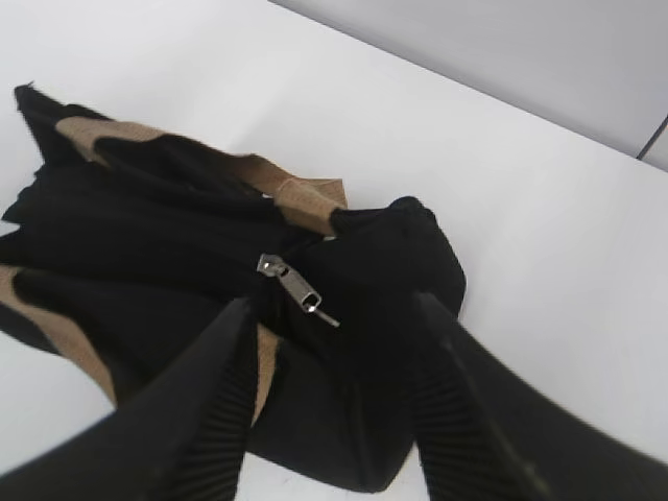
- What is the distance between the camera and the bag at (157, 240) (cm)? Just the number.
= 22.8
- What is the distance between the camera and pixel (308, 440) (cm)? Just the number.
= 23.7
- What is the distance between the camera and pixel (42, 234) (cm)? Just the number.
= 23.9
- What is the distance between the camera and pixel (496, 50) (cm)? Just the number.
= 40.2
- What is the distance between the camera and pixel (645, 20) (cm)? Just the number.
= 31.5
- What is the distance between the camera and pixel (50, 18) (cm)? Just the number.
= 56.1
